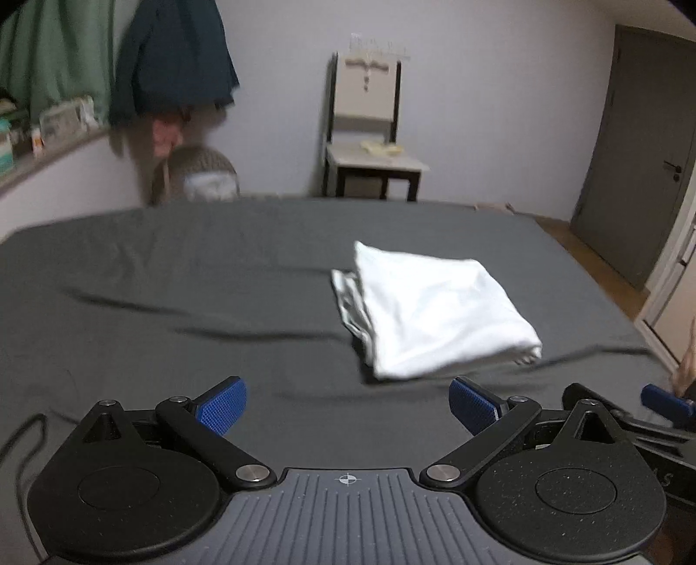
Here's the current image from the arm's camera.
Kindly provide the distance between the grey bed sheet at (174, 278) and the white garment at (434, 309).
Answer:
Just about 346 mm.
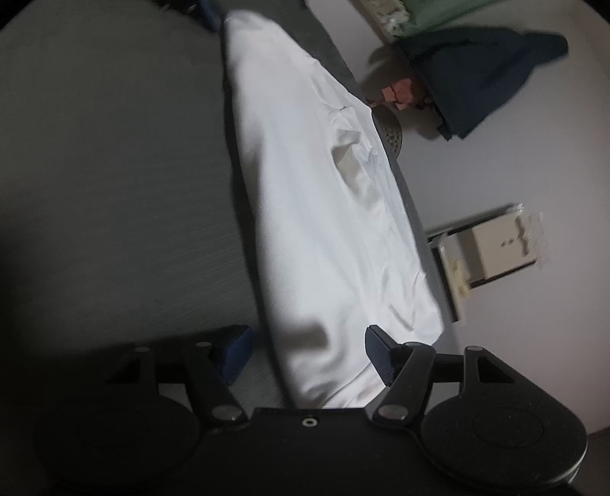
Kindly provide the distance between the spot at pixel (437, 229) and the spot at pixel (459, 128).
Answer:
Just about 624 mm.
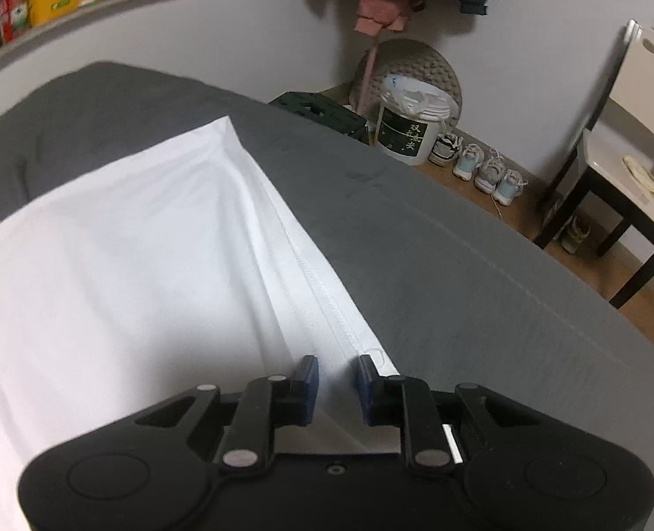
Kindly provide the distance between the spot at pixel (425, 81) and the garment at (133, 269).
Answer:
Just about 1298 mm.
